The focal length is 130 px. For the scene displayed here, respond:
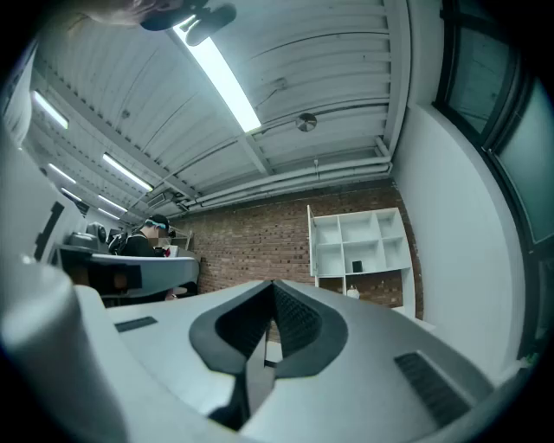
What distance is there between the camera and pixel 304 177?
5.736ft

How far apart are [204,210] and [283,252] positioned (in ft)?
7.10

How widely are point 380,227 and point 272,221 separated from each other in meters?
1.46

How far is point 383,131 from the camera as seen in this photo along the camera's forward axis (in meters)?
1.24

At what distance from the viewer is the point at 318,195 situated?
6.202 ft

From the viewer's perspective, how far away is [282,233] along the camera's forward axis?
1864 mm

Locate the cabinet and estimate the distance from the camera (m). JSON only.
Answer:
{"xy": [360, 247], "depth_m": 1.342}

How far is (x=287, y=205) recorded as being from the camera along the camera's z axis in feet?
6.65

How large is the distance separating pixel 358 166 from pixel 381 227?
820 millimetres

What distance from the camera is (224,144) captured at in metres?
1.65

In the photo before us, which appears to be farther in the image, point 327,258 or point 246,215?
point 246,215

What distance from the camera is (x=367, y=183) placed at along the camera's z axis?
5.453 ft

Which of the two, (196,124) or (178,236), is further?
(178,236)

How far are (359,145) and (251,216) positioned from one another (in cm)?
201.0

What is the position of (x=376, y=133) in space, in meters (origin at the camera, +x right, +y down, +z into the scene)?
(1.327, -1.126, 1.296)

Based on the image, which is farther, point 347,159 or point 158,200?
point 158,200

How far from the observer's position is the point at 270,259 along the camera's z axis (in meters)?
1.77

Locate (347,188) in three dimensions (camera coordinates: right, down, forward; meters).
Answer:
(1.041, -0.447, 1.761)

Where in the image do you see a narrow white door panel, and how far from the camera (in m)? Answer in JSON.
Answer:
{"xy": [312, 241], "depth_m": 1.126}
